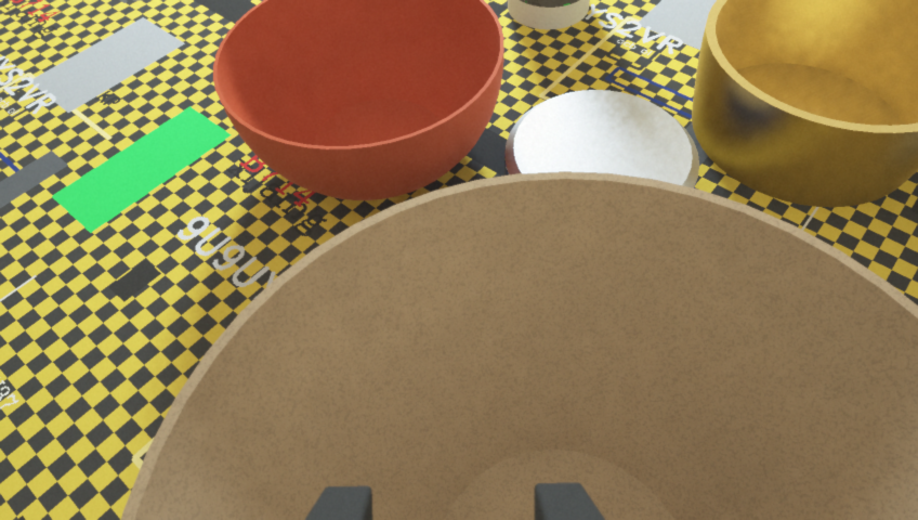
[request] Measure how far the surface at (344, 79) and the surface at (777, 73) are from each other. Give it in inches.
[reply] 9.4
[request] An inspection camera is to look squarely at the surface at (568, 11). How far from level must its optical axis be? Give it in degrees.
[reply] 0
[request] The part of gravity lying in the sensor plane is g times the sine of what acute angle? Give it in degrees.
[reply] 36
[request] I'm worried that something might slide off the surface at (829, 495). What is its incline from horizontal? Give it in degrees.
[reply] 50
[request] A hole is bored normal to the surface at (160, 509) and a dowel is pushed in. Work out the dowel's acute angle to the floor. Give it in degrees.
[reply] 34
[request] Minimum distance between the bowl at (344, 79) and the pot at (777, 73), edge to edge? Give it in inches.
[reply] 3.7
